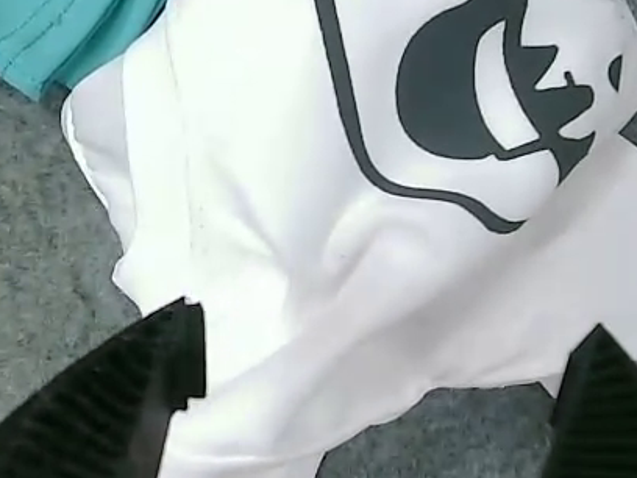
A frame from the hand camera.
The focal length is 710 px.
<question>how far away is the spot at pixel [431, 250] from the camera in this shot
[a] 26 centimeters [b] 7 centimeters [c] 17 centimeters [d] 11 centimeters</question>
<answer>[c] 17 centimeters</answer>
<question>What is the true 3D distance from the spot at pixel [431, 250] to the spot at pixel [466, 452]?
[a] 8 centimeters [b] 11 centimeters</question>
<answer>[b] 11 centimeters</answer>
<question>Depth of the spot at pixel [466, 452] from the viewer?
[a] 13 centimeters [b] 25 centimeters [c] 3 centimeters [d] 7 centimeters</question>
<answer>[b] 25 centimeters</answer>
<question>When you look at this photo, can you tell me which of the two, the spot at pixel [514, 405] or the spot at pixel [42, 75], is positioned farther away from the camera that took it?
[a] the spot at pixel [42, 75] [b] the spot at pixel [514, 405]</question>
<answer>[b] the spot at pixel [514, 405]</answer>
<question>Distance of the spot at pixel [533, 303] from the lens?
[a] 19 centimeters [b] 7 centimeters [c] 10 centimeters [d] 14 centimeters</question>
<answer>[a] 19 centimeters</answer>
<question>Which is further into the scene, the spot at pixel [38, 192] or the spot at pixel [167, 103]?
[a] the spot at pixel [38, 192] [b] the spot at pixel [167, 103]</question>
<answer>[a] the spot at pixel [38, 192]</answer>
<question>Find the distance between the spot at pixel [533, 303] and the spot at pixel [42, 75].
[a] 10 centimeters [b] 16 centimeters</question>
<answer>[b] 16 centimeters</answer>
